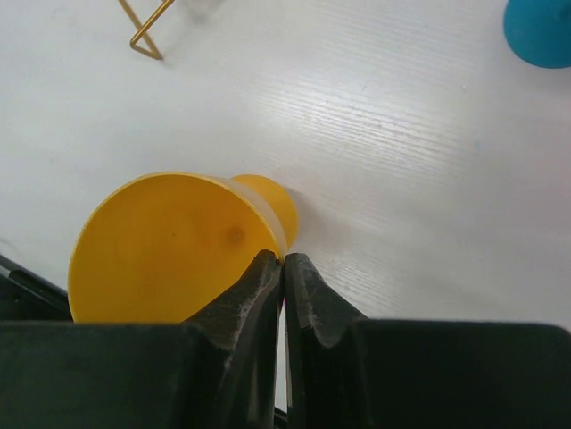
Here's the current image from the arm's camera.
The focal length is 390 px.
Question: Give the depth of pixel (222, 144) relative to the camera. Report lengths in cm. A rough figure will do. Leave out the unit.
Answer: 36

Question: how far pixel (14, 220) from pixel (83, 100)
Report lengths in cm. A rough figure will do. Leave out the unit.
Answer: 17

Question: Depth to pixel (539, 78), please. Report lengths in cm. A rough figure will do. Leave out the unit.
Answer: 28

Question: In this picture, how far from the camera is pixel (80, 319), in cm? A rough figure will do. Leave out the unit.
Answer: 15

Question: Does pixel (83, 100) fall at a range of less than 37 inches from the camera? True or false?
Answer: True.

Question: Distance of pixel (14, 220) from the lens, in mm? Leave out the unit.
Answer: 453

